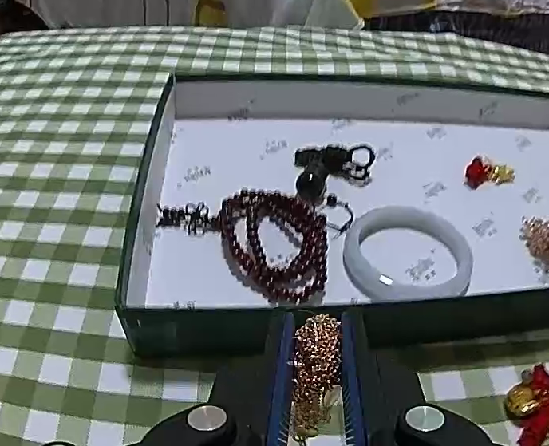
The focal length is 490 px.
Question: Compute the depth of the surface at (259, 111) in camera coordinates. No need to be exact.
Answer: 36 centimetres.

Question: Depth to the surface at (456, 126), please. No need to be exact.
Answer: 37 centimetres.

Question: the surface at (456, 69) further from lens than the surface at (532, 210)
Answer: Yep.

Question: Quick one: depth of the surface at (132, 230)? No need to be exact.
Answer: 22 centimetres.

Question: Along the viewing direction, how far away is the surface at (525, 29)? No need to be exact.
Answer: 94 centimetres.

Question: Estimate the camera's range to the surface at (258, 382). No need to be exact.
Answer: 9 centimetres.

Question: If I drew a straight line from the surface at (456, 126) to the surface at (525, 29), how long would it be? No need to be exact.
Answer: 79 centimetres.

